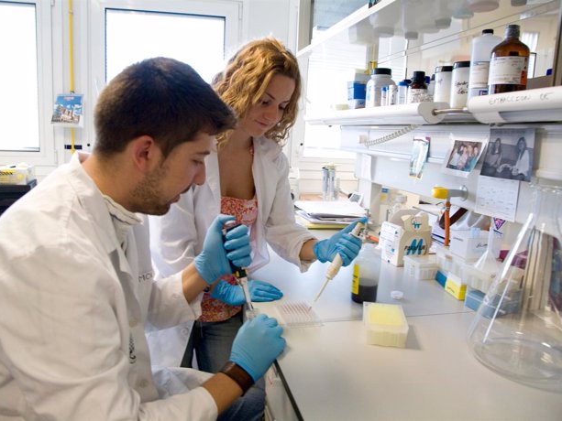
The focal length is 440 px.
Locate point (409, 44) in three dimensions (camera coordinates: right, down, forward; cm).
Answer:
(50, -65, 172)

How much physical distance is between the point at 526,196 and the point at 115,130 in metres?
1.03

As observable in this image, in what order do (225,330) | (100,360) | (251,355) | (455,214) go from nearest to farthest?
(100,360) → (251,355) → (225,330) → (455,214)

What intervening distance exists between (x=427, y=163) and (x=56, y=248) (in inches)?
51.0

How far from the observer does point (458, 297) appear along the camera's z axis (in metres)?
1.25

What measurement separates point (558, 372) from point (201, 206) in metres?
1.02

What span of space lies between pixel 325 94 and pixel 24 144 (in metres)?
2.18

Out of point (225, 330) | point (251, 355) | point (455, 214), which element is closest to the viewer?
point (251, 355)

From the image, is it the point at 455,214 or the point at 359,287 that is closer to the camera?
the point at 359,287

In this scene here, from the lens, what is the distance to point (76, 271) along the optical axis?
0.66m

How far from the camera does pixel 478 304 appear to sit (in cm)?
117

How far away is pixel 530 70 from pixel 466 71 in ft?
0.79

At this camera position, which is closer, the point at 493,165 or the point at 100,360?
the point at 100,360

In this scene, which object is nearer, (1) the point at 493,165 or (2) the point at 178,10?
(1) the point at 493,165

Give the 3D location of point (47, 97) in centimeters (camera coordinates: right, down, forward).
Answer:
(-162, -78, 298)

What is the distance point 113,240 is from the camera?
0.84 meters

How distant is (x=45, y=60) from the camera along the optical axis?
9.58 feet

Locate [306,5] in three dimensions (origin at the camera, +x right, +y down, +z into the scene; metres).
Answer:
(0.11, -0.90, 1.92)

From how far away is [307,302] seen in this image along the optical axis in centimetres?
119

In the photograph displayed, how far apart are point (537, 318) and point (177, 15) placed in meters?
2.98

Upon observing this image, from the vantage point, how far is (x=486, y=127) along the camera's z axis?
4.21 ft

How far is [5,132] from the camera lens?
306 centimetres

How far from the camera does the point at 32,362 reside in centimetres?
62
